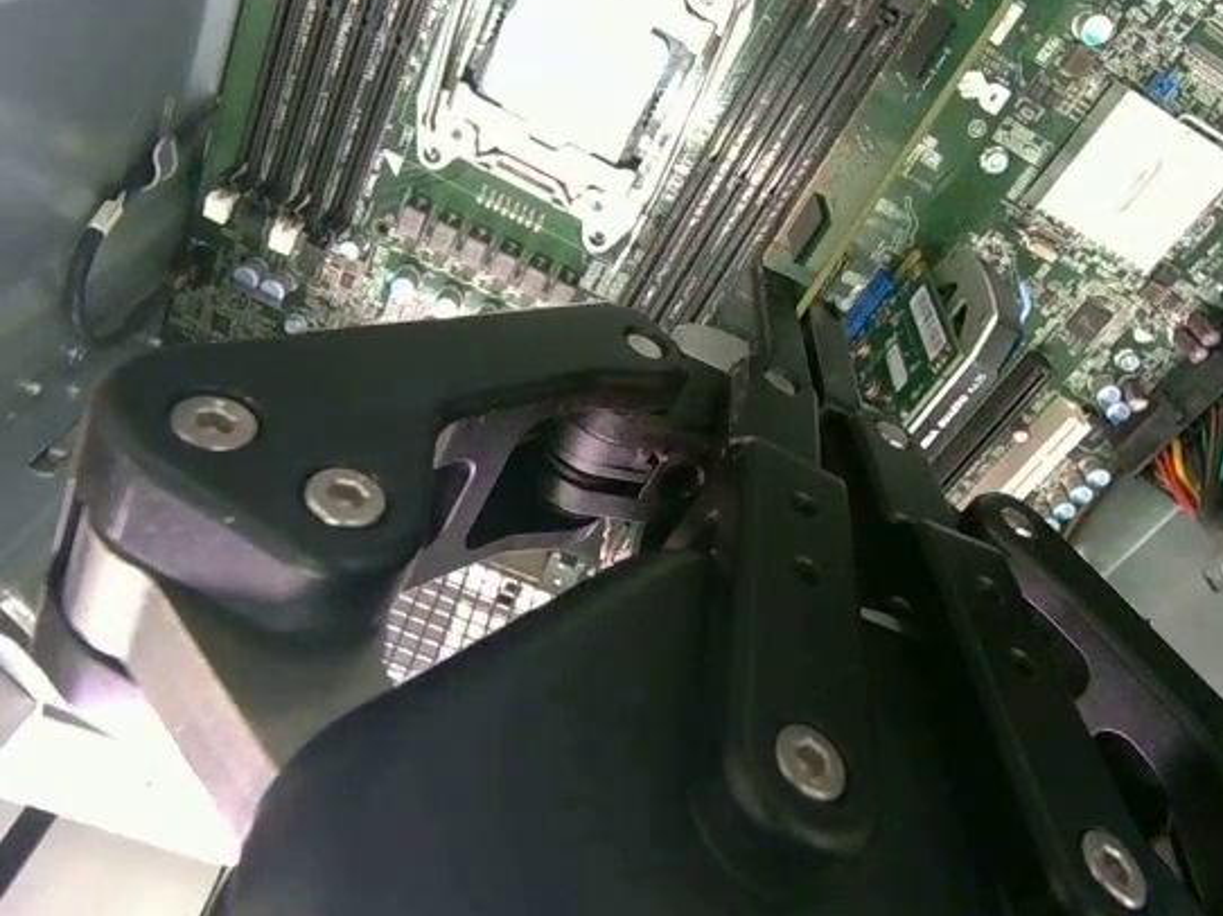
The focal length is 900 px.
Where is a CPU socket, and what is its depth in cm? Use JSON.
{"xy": [590, 39], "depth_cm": 24.7}
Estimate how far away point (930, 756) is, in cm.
7.8
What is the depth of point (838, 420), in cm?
13.7
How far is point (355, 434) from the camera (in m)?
0.08
